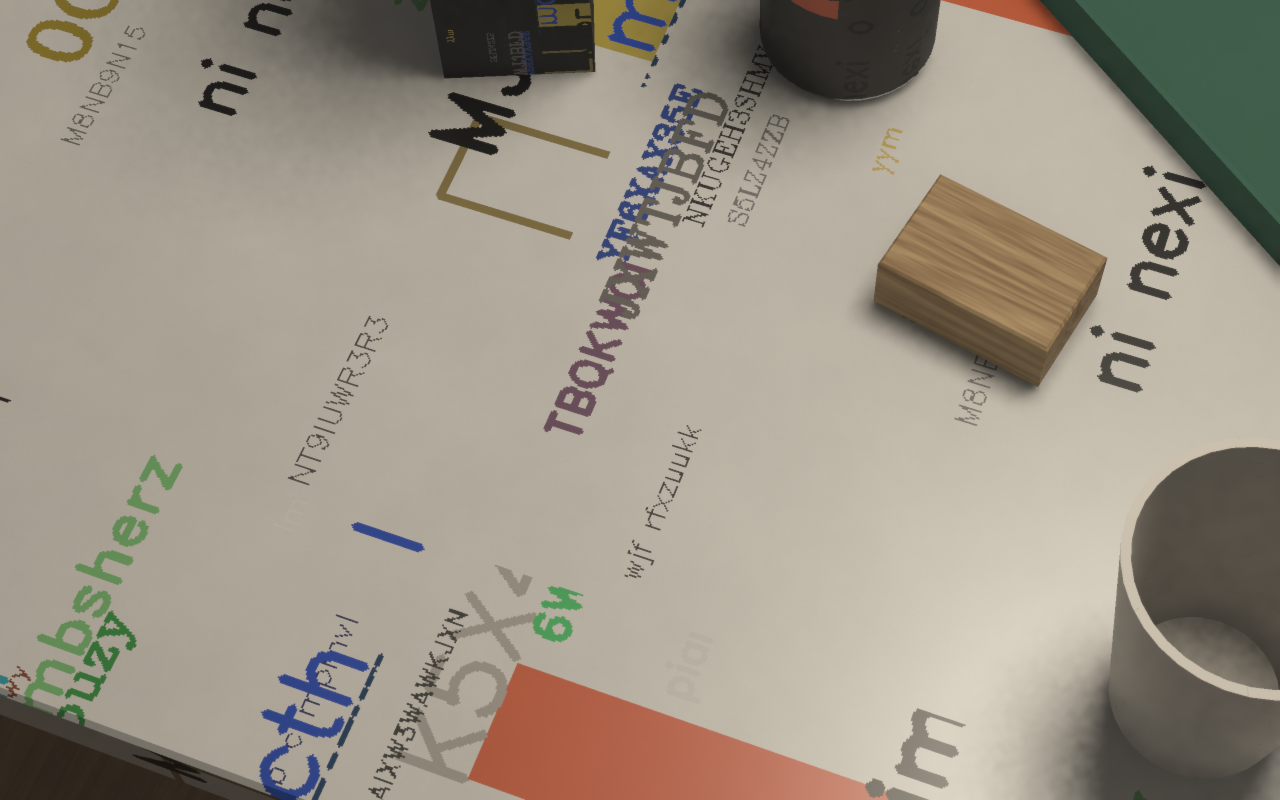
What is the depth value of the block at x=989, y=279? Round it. Roughly 0.76 m
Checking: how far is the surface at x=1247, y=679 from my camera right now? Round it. Roughly 0.72 m
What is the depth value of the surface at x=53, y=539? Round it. Roughly 0.76 m
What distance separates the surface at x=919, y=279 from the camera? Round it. Roughly 0.76 m
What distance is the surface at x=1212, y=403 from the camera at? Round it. Roughly 0.77 m
